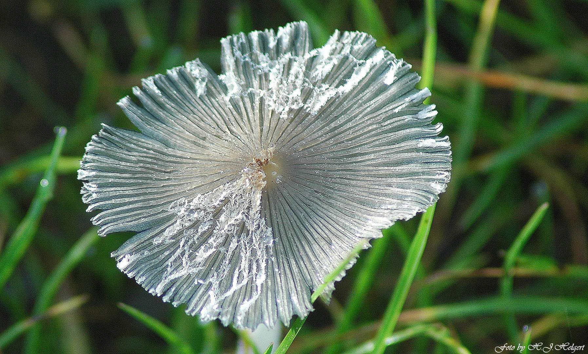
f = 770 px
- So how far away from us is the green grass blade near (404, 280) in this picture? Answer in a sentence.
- I'd estimate 3 inches.
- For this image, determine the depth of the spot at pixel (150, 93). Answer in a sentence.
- The camera is 3 inches from the spot at pixel (150, 93).
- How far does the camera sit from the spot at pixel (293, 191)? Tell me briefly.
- Maybe 3 inches.
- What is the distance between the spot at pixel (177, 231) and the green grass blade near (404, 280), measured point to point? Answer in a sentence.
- They're about 1 inch apart.
